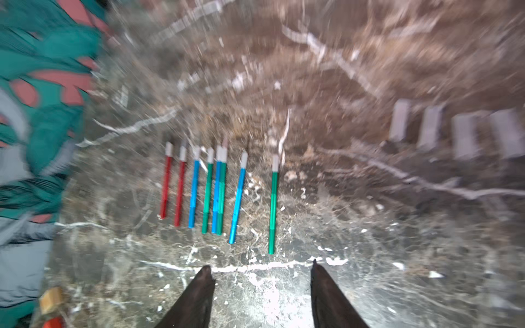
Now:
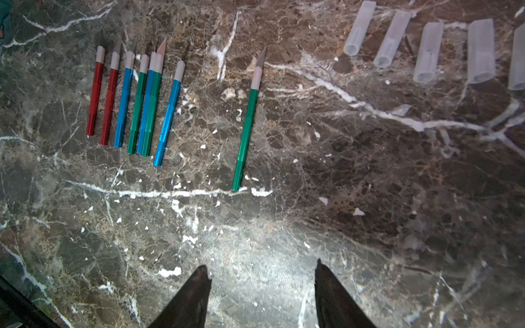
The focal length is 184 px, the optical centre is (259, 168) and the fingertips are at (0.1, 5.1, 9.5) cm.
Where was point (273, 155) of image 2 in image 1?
[342, 227]
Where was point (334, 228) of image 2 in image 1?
[415, 291]
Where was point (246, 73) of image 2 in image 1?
[304, 158]
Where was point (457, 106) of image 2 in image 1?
[500, 176]
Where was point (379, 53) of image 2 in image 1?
[420, 138]
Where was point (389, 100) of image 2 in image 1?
[438, 174]
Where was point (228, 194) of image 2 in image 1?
[304, 265]
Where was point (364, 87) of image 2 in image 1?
[412, 165]
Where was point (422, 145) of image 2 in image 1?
[479, 211]
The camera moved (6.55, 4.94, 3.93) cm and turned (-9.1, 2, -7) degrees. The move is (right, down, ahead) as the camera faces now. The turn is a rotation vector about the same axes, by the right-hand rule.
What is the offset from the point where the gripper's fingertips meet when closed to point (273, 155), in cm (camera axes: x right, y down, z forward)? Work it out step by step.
Same point in image 1: (342, 227)
Lens distortion: small
Without the rotation = (342, 227) rotated by (9.1, -2, 7) degrees = (326, 204)
Disparity in x = 326 − 273 = 53 px
Pixels from centre = 326 − 259 = 67 px
Depth = (focal length × move right − pixels from centre × move ahead) ÷ disparity = (184 × 6.55 − 67 × 3.93) ÷ 53 = (1205.2 − 263.31) ÷ 53 = 941.89 ÷ 53 = 17.8 cm
Right of the camera ≈ 1.4 cm
Down from the camera ≈ -1.1 cm
From the fingertips = (right, down, depth) − fingertips = (1.4, -1.1, 17.8) − (0.1, 5.1, 9.5) = (1.3, -6.2, 8.3) cm
Between the fingers? no
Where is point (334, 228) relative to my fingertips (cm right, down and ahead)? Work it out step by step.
Same point in image 1: (415, 291)
Lens distortion: small
Without the rotation = (415, 291) rotated by (9.1, -2, 7) degrees = (379, 265)
Disparity in x = 379 − 334 = 45 px
Pixels from centre = 379 − 259 = 120 px
Depth = (focal length × move right − pixels from centre × move ahead) ÷ disparity = (184 × 6.55 − 120 × 3.93) ÷ 45 = (1205.2 − 471.6) ÷ 45 = 733.6 ÷ 45 = 16.3 cm
Right of the camera ≈ 6.7 cm
Down from the camera ≈ 5.0 cm
From the fingertips = (right, down, depth) − fingertips = (6.7, 5.0, 16.3) − (0.1, 5.1, 9.5) = (6.6, -0.1, 6.8) cm
Between the fingers? no
